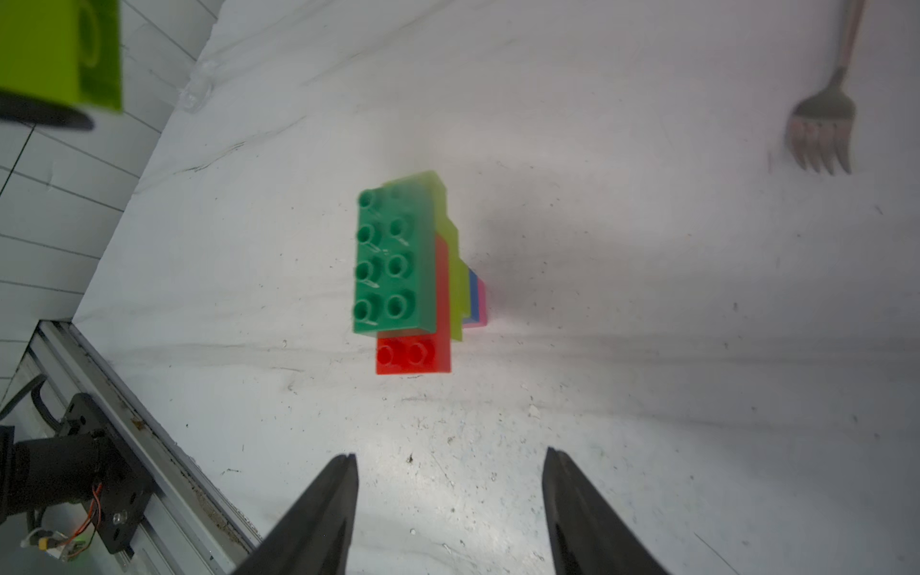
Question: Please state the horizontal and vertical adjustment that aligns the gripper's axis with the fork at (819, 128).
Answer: To center the fork at (819, 128) on the tool axis, the gripper moves 212 mm right and 82 mm up.

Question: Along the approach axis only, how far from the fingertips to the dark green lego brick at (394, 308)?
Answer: Around 55 mm forward.

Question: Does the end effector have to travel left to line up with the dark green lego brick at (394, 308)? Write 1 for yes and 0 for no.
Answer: 1

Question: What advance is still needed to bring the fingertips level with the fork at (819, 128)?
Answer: The fork at (819, 128) is 142 mm ahead.

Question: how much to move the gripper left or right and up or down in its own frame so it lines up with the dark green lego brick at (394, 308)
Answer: It's 23 mm left and 20 mm up in the gripper's frame.

